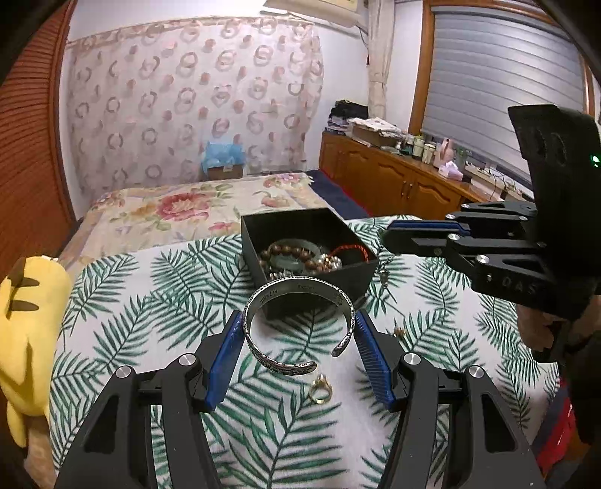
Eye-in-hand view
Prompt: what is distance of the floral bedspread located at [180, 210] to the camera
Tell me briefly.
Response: Looks like 38.3 inches.

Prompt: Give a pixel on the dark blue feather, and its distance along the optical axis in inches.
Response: I can't see the dark blue feather here.

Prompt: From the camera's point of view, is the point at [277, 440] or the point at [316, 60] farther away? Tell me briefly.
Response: The point at [316, 60], by depth.

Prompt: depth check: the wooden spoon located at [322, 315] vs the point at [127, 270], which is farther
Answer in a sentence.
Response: I can't find the wooden spoon in this picture.

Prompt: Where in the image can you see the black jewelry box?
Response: [301, 233]

